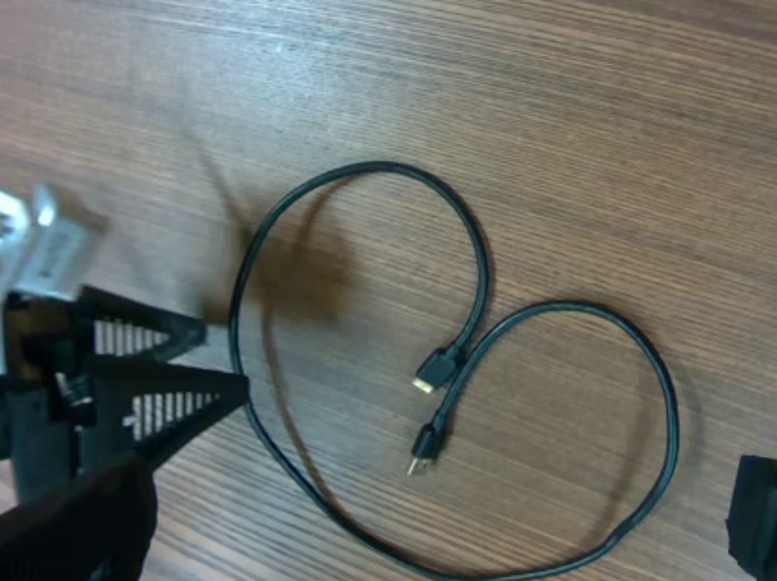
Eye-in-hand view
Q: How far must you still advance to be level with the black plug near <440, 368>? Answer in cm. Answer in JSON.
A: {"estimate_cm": 20.4}
